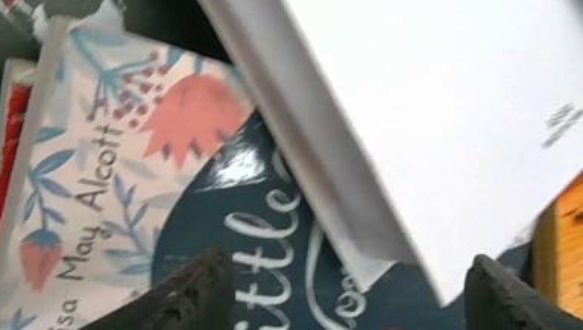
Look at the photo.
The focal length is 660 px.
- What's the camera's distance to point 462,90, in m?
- 0.190 m
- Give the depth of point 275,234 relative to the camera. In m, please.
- 0.216 m
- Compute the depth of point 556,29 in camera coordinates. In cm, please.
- 21.1 cm
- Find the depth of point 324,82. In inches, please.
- 6.7 in
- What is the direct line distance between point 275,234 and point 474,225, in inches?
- 2.5 in
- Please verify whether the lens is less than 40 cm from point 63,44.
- yes
